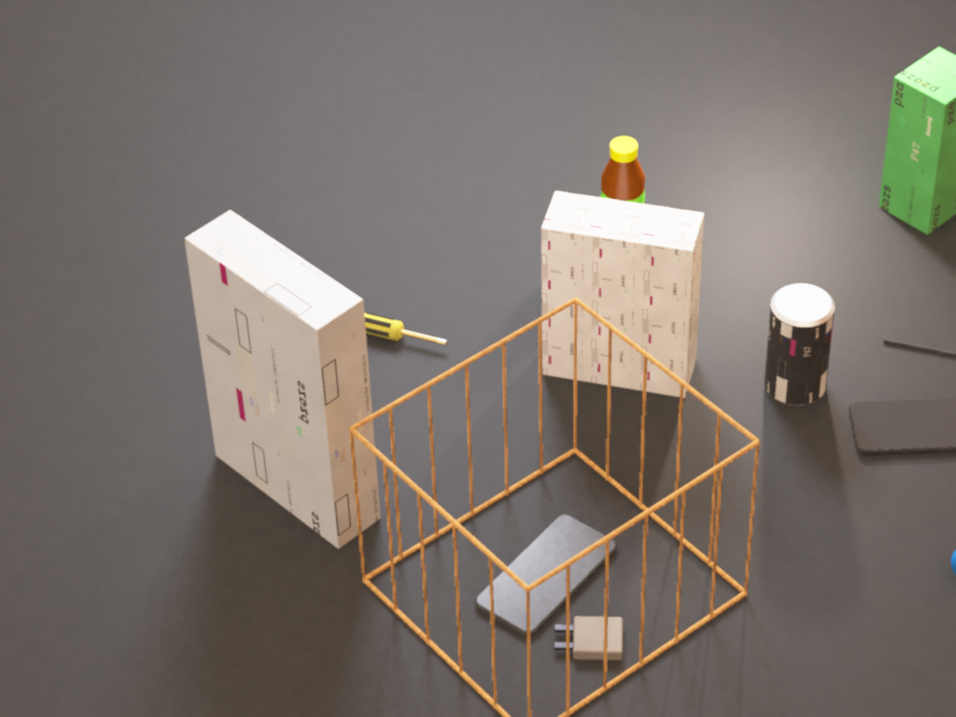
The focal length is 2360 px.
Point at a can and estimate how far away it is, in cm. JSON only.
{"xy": [798, 344], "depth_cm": 244.2}
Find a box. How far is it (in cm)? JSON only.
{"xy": [625, 287], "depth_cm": 243.5}
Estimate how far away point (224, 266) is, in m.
2.24
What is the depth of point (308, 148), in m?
2.85
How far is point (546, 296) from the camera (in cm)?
247.2
